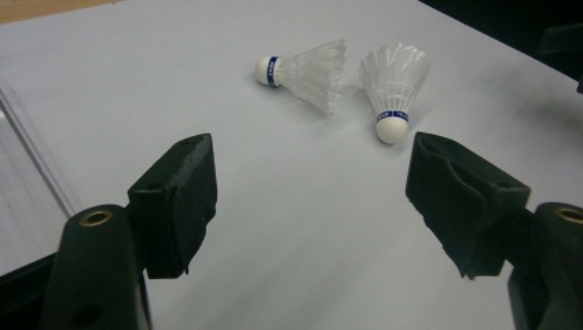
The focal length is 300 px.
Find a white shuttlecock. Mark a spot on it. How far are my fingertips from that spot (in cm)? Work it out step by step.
Where the fingertips would meet: pixel (304, 152), depth ≈ 10.8 cm
White shuttlecock: pixel (393, 70), depth ≈ 25.7 cm
Forward = object depth - fingertip depth = 25.7 - 10.8 = 14.9 cm
Right of the fingertips ≈ 8.4 cm
Down from the fingertips ≈ -7.7 cm
Straight-line distance = √(forward² + right² + down²) = √(14.9² + 8.4² + (-7.7)²) = 18.8 cm
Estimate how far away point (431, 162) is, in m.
0.09
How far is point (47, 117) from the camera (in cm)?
22.3
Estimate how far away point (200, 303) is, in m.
0.16
